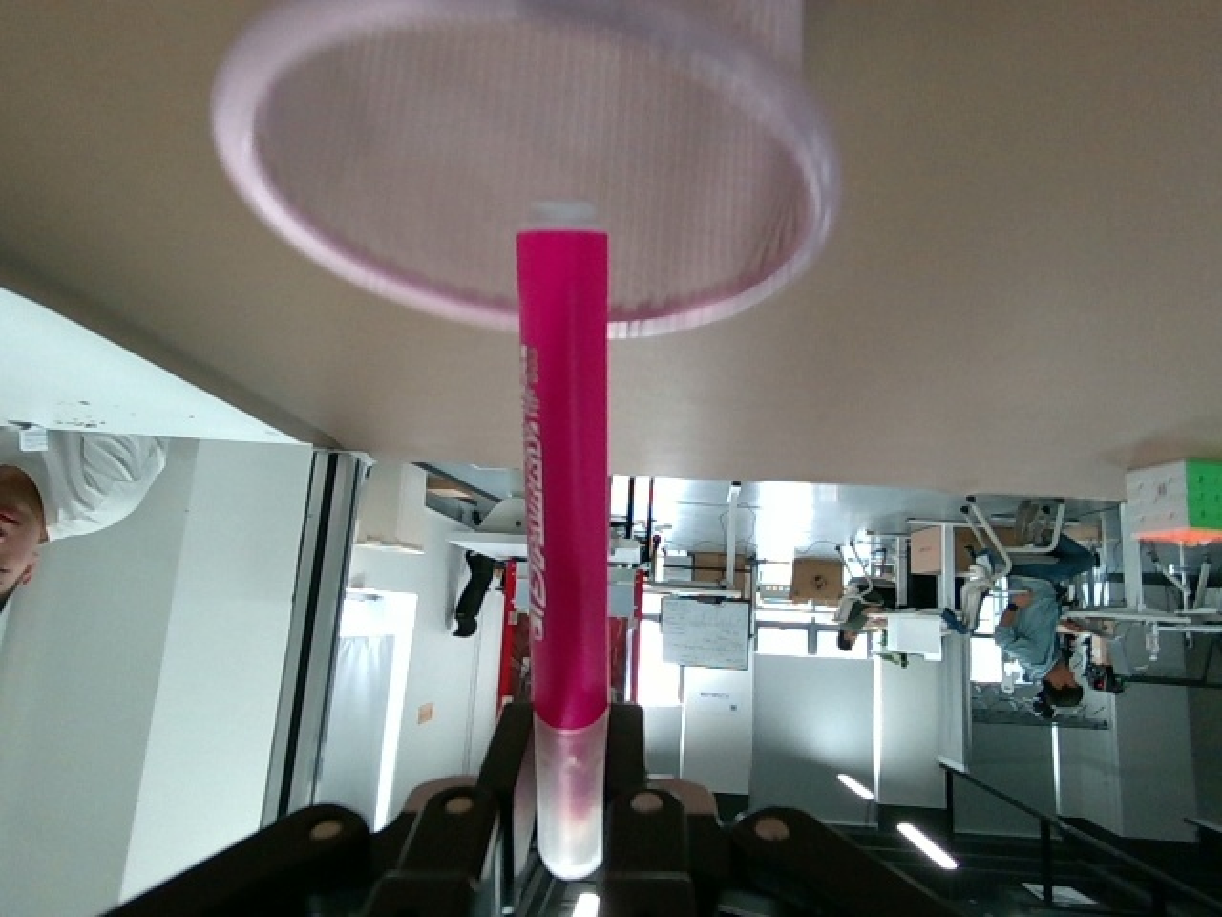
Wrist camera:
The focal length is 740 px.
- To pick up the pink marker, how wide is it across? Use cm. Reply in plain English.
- 1.3 centimetres wide.
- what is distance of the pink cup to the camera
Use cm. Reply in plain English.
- I'd estimate 12.0 centimetres.
